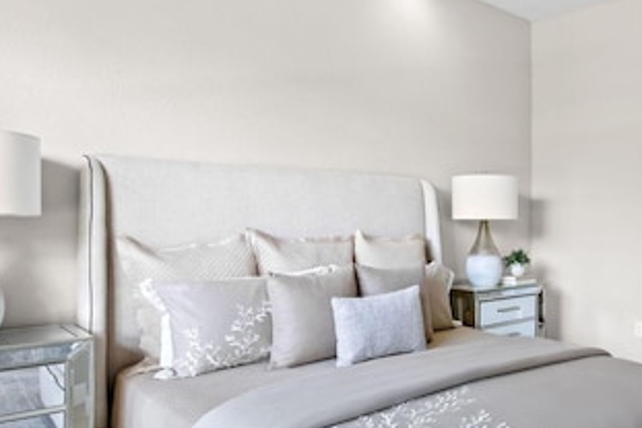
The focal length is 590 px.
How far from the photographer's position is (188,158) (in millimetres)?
3142

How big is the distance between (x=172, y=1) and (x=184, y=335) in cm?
166

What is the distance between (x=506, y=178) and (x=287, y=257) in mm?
1733

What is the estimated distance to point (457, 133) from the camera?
4185 millimetres

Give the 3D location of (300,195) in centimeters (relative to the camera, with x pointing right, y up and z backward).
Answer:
(-8, 10, -330)

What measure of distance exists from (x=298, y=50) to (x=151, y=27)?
2.55ft

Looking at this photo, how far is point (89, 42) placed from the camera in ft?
9.63

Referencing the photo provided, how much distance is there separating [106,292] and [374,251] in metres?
1.28

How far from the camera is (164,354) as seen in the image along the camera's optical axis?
8.15ft

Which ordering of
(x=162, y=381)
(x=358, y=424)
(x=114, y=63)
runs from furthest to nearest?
(x=114, y=63), (x=162, y=381), (x=358, y=424)

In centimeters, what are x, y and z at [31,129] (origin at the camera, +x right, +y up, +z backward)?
(-114, 34, -281)

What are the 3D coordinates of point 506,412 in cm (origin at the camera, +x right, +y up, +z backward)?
(54, -58, -163)

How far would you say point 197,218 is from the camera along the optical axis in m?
2.98

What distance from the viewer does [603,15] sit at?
4148 mm

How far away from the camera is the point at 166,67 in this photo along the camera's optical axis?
3098 millimetres

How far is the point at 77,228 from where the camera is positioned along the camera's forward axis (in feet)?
9.49

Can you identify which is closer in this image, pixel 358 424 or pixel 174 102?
pixel 358 424

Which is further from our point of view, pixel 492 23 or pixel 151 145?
pixel 492 23

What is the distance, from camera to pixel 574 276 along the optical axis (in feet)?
14.1

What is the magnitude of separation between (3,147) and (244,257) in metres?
0.99

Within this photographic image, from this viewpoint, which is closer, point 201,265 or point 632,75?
point 201,265

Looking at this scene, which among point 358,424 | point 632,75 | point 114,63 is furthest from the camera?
point 632,75

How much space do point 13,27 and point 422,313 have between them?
2.06 metres
